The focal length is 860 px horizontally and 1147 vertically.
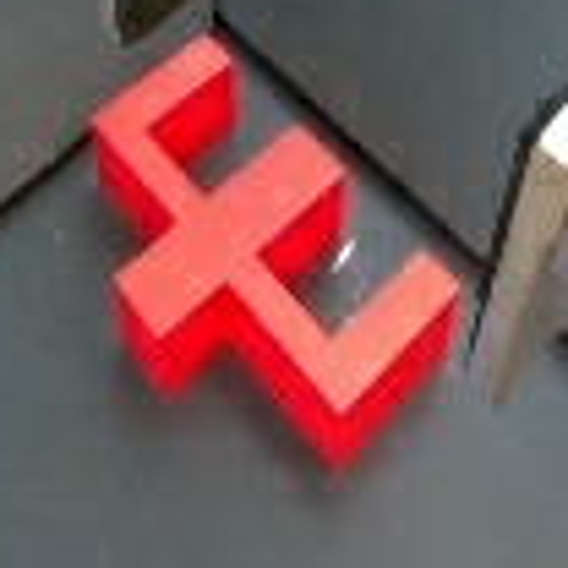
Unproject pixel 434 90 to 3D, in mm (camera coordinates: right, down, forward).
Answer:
(66, -64, 385)

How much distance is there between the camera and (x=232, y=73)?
397 millimetres

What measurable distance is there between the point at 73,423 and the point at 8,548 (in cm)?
4.5

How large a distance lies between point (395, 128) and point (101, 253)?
13.9cm

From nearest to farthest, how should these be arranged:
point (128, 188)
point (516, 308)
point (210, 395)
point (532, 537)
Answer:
1. point (516, 308)
2. point (532, 537)
3. point (210, 395)
4. point (128, 188)

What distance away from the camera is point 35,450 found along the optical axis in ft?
1.07

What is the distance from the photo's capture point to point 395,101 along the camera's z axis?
15.51 inches

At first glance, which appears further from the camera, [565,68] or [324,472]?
[565,68]

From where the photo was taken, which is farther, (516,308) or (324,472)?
(324,472)

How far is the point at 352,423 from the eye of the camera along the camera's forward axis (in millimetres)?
318

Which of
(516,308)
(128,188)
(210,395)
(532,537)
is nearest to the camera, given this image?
(516,308)

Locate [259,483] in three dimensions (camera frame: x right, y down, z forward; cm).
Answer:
(-0.9, 5.7, 32.3)

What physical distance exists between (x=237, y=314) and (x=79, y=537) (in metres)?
0.09

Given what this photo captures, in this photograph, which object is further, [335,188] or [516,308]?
[335,188]

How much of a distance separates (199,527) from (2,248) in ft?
0.44

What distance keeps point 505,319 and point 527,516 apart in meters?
0.21

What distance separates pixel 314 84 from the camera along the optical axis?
0.42m

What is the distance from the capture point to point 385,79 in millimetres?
397

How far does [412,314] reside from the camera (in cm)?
32.6

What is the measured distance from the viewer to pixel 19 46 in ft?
1.24

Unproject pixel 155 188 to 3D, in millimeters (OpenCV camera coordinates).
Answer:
(-53, -29, 353)

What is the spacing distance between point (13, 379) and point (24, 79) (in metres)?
0.10

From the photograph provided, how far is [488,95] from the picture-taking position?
0.37 meters
